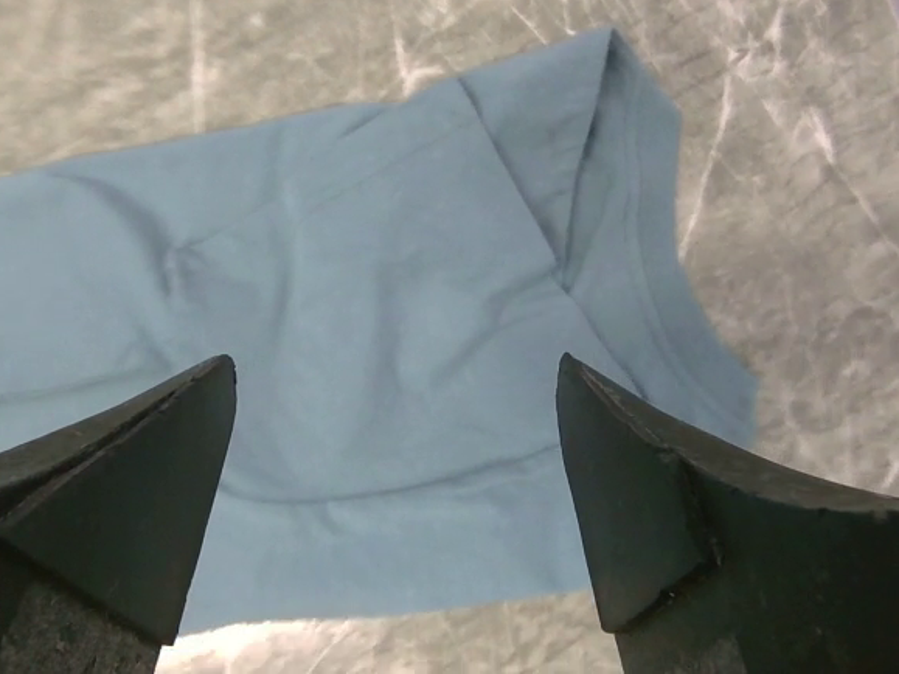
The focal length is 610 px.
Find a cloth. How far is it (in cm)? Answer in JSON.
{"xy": [396, 266], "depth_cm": 32.9}
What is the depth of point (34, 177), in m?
0.347
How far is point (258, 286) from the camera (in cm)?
33.4
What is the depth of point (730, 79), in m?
0.324
